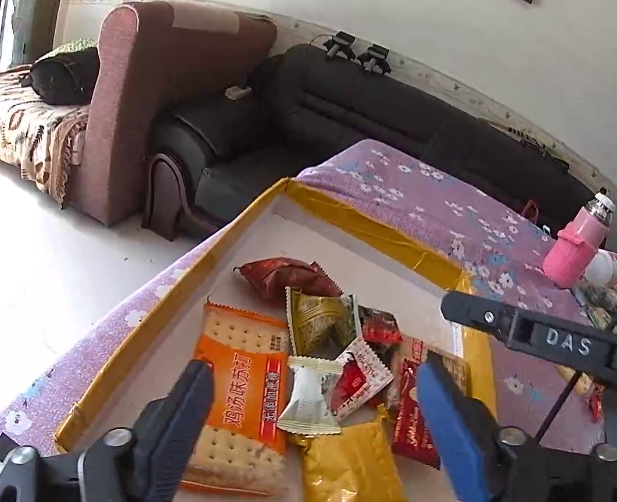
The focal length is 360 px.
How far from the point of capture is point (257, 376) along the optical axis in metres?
0.198

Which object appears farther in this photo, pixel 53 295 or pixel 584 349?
pixel 53 295

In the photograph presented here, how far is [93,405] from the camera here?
0.440 feet

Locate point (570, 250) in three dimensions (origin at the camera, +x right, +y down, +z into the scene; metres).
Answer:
(0.464, -0.008, 0.514)

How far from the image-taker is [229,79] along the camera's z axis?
150.8cm

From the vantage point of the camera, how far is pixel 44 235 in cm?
120.5

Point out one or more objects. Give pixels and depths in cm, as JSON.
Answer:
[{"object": "yellow-rimmed box", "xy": [380, 232], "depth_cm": 36.9}]

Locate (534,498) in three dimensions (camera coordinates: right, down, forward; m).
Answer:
(0.046, 0.050, 0.049)

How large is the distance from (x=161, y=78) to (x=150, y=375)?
1273 millimetres

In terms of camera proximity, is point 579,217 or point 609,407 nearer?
point 609,407

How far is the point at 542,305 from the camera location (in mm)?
447

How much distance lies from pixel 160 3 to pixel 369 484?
136.9cm

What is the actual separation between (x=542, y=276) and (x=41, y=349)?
1321 millimetres

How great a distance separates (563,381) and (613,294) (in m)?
0.419

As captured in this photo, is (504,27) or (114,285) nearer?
(114,285)

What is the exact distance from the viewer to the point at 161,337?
0.659ft

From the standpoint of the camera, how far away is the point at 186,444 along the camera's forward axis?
3.10 inches

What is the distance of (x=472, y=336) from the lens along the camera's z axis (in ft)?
0.991
